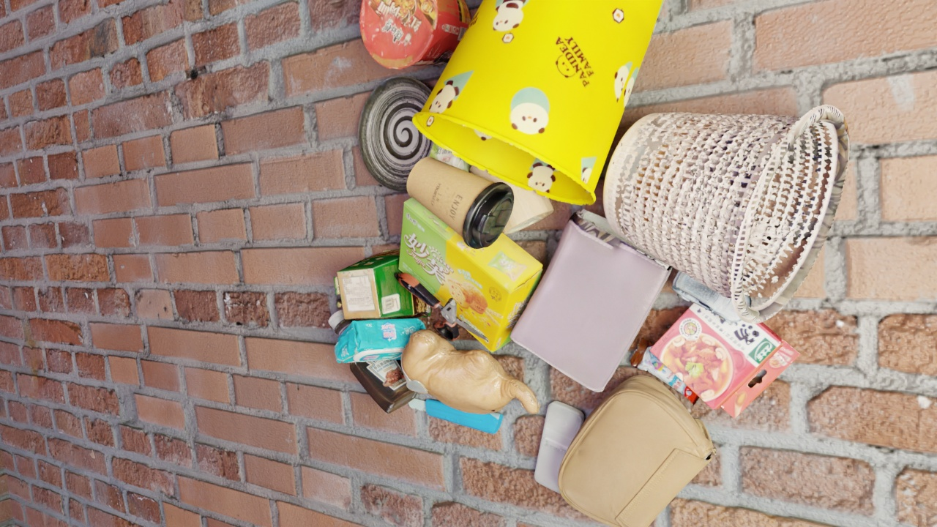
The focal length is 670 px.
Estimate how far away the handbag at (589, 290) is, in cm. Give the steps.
Opposite edges: (605, 218), (531, 353)
True size across the line of sight ≈ 20.0 cm
Size in the image = √((605 - 531)² + (353 - 218)²) = 154 px
Depth = focal length · true size / size in the image = 670 · 20.0 / 154 = 87.0 cm
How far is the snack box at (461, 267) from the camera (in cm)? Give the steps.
Opposite edges: (403, 206), (525, 305)
True size across the line of sight ≈ 22.5 cm
Size in the image = √((525 - 403)² + (305 - 206)²) = 157 px
Depth = focal length · true size / size in the image = 670 · 22.5 / 157 = 96.0 cm
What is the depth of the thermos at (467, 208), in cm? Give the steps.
Opposite edges: (406, 185), (508, 221)
True size across the line of sight ≈ 14.0 cm
Size in the image = √((508 - 406)² + (221 - 185)²) = 108 px
Depth = focal length · true size / size in the image = 670 · 14.0 / 108 = 86.9 cm
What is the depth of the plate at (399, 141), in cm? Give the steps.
Opposite edges: (399, 76), (401, 192)
True size across the line of sight ≈ 18.2 cm
Size in the image = √((401 - 399)² + (192 - 76)²) = 116 px
Depth = focal length · true size / size in the image = 670 · 18.2 / 116 = 105.1 cm
